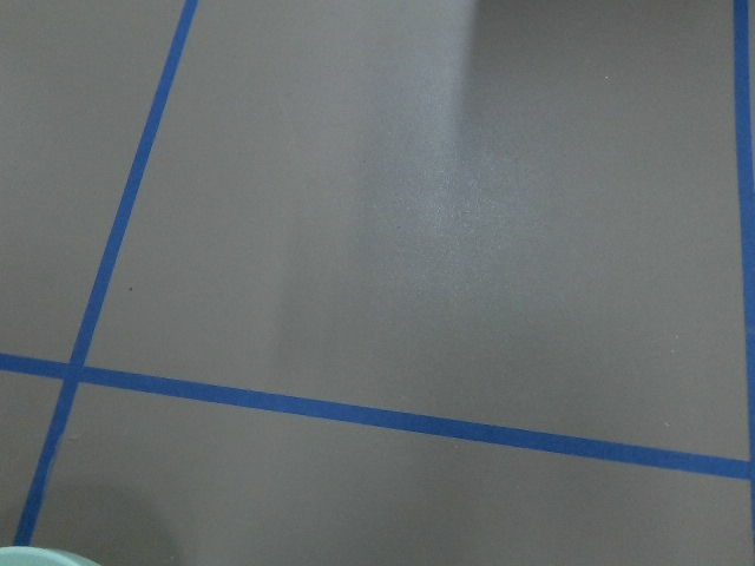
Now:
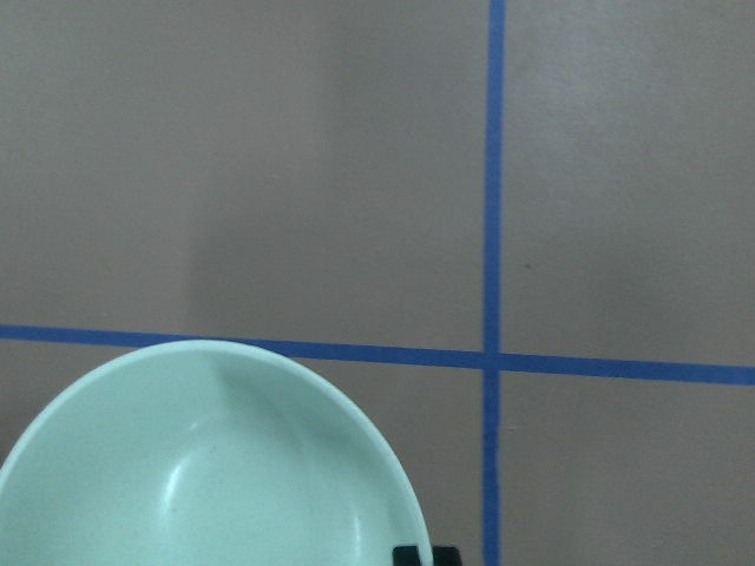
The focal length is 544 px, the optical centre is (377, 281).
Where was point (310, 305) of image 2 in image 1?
out of view
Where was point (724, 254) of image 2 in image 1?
[208, 275]
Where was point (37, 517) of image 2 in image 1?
out of view
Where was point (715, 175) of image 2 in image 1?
[221, 205]
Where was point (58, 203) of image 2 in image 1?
out of view
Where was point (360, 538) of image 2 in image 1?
out of view
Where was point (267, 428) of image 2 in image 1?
out of view
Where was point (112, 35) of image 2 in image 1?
out of view
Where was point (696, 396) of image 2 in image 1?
[145, 405]
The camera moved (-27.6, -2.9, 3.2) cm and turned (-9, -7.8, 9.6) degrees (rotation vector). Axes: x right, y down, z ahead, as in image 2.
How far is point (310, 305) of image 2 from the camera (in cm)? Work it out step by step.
Match in image 1: out of view, so can't triangulate
Depth ≈ 37.9 cm
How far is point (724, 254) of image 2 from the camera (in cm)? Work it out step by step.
Match in image 1: (208, 275)
Lens distortion: small
With the camera's turn undone = (208, 275) rotated by (9, 7.8, -9.6) degrees = (279, 212)
Shift in x = 279 − 724 = -445 px
Pixels from centre = 279 − 377 = -98 px
Depth = (focal length × move right − pixels from centre × move ahead) ÷ shift = (544 × (-27.6) − (-98) × 3.2) ÷ (-445) = (-15014.4 − (-313.6)) ÷ (-445) = -14700.8 ÷ (-445) = 33.0 cm
